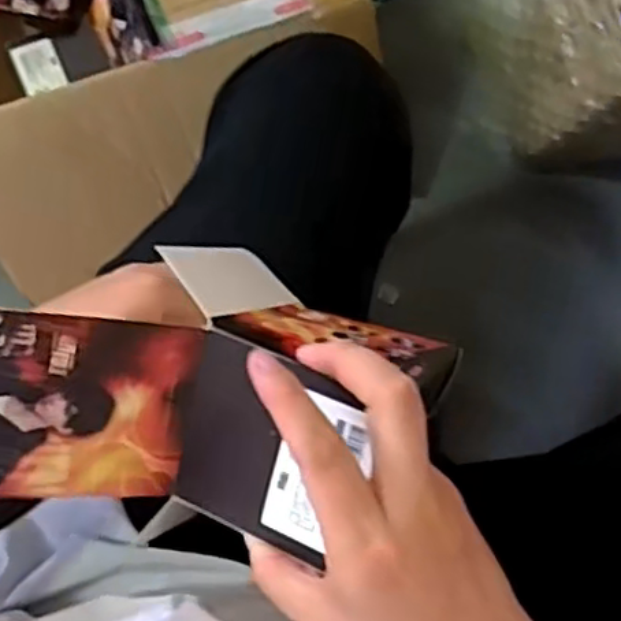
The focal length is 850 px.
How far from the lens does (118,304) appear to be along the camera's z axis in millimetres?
413

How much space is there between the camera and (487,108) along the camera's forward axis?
1.073m

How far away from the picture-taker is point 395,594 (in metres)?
0.330

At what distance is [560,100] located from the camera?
0.870m

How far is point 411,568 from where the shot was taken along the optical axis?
0.326 m

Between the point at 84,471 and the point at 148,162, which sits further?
the point at 148,162

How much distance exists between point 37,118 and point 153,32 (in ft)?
0.482

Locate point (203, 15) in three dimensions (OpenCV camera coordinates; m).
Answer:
(-0.106, -0.296, 0.874)

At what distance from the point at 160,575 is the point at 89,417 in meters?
0.149

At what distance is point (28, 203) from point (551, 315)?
0.657 m

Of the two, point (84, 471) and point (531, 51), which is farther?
point (531, 51)

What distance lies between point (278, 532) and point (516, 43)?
0.704m

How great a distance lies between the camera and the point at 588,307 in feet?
3.525

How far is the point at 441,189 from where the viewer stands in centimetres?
111.0

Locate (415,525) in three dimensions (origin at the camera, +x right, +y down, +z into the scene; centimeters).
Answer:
(4.2, 8.6, 33.1)

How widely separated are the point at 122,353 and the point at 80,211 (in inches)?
23.17

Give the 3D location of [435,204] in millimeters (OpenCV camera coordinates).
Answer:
(166, -139, 1105)

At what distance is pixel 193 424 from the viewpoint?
0.394 metres

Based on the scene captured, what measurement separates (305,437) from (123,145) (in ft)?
2.132

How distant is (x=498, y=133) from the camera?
1072 mm
